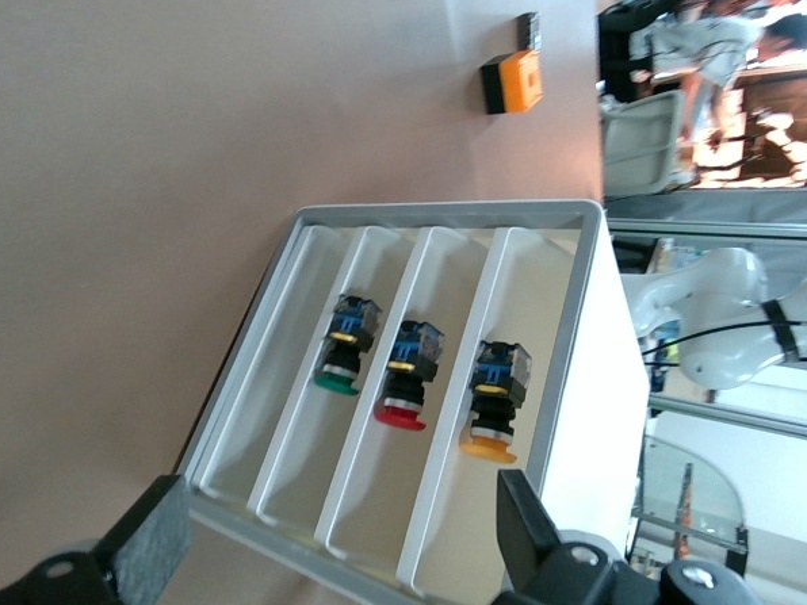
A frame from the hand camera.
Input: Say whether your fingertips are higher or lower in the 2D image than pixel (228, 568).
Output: Higher.
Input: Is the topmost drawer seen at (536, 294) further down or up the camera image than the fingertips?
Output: Up.
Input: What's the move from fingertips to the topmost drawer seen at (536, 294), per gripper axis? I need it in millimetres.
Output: 127 millimetres to the right, then 36 millimetres up, then 227 millimetres forward.
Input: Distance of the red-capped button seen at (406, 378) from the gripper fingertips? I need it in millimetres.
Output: Approximately 223 millimetres.
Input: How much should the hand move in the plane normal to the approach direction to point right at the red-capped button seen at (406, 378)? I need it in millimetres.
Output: 31 millimetres to the right, then 25 millimetres down.
